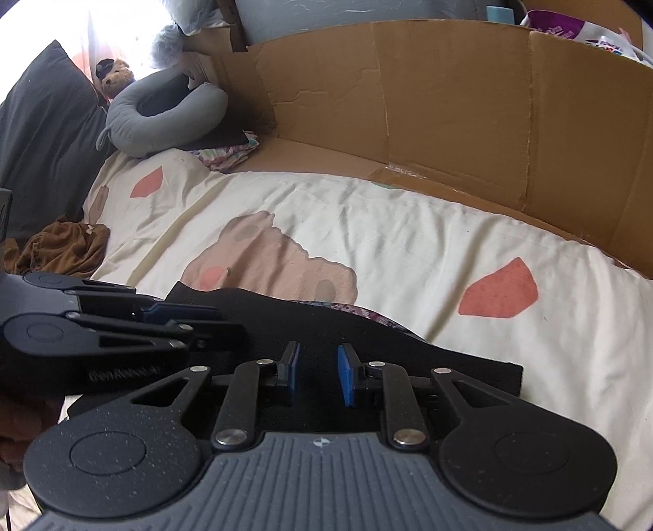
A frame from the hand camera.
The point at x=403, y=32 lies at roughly 26 cm from the camera.
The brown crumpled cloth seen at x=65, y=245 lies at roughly 40 cm from the camera.
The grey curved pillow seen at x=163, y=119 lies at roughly 46 cm from the camera.
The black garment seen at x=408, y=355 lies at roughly 15 cm from the camera.
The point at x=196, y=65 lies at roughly 51 cm from the camera.
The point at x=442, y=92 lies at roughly 28 cm from the camera.
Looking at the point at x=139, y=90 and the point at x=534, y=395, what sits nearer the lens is the point at x=534, y=395.
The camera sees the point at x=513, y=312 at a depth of 21 cm.
